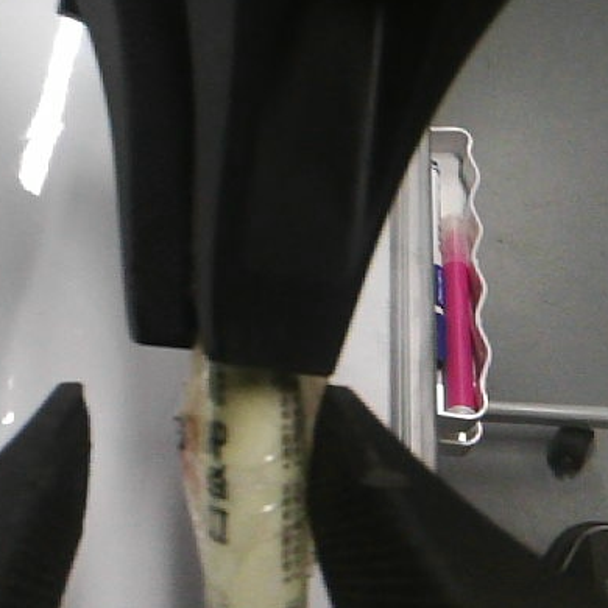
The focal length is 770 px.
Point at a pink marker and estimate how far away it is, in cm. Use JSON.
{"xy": [456, 229], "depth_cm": 44.9}
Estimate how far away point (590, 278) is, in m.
1.113
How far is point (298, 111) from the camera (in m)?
0.115
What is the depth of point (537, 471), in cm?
99.6
